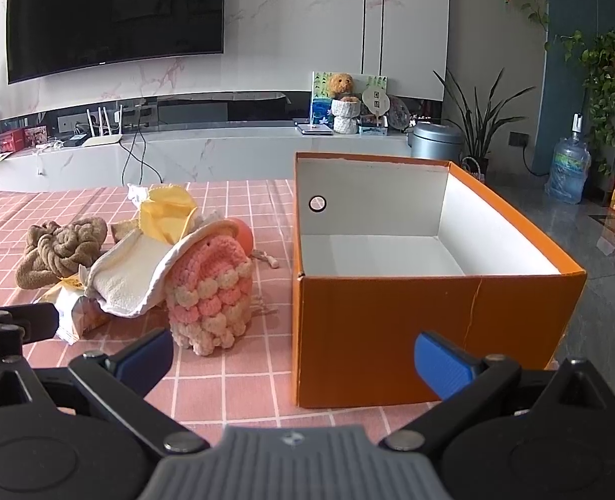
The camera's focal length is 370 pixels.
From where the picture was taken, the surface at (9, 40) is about 49.7 inches away.
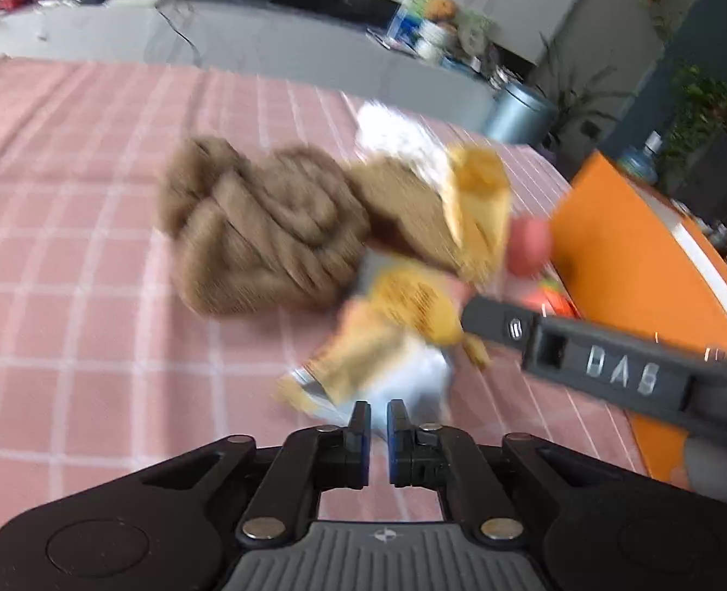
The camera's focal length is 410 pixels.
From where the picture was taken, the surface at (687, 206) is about 84.5 inches away.
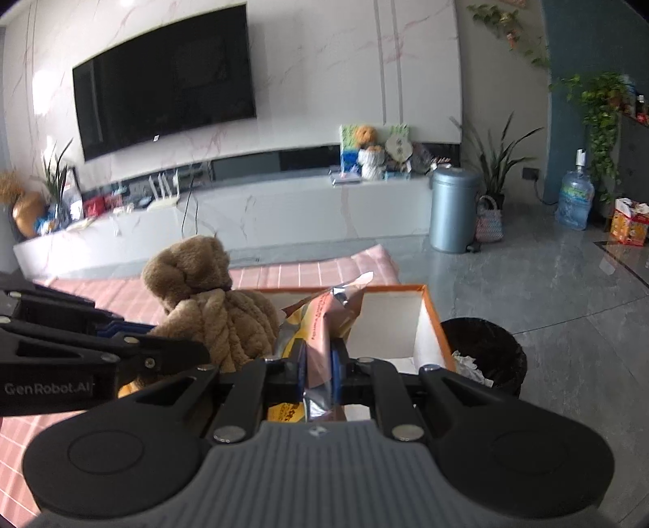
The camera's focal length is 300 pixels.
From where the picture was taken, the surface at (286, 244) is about 64.3 inches away.
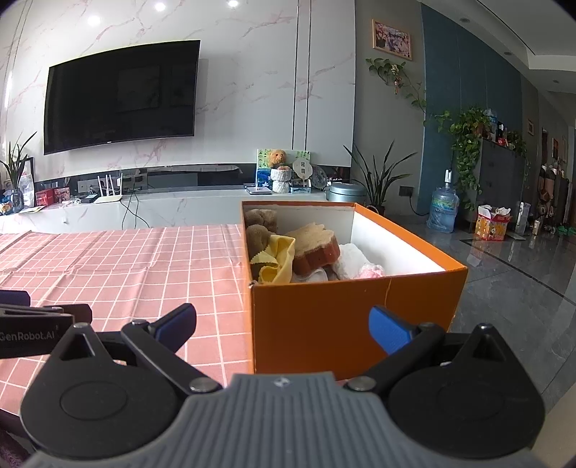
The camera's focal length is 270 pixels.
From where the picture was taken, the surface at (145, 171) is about 65.5 inches away.
